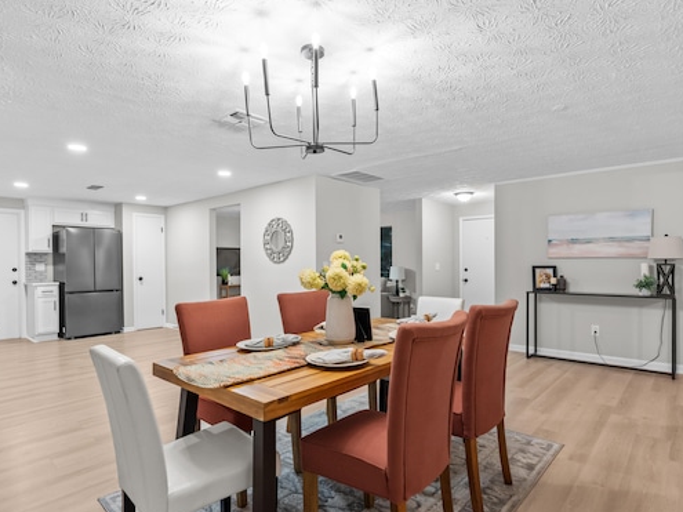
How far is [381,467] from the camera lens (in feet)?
4.90

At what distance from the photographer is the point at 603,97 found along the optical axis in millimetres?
2729

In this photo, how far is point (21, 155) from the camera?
3.95 meters

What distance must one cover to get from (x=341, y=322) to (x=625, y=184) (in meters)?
4.00

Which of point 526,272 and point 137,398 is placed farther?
point 526,272

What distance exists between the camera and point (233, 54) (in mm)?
2117

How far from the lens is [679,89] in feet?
8.52

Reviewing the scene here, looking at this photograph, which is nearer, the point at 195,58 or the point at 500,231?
the point at 195,58

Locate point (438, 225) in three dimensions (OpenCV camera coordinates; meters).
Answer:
(1.68, -0.53, 7.47)

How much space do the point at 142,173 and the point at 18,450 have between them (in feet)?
10.1

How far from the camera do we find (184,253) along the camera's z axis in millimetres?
7301

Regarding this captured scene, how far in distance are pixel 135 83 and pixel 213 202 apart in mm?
4260

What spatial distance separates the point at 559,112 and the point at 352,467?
273 cm

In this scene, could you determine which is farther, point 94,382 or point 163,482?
point 94,382

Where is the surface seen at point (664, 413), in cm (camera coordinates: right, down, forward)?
(245, 120, 327)

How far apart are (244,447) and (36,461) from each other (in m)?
1.71

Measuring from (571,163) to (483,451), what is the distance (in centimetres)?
330

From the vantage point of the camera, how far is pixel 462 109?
2.95m

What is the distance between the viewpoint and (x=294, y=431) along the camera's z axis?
2283mm

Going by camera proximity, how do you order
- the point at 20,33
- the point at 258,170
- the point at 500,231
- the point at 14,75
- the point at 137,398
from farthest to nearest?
1. the point at 500,231
2. the point at 258,170
3. the point at 14,75
4. the point at 20,33
5. the point at 137,398

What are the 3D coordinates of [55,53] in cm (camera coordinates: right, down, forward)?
(-139, -99, 207)

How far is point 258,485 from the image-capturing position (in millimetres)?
1455

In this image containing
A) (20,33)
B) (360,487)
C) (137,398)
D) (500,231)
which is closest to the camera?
(137,398)
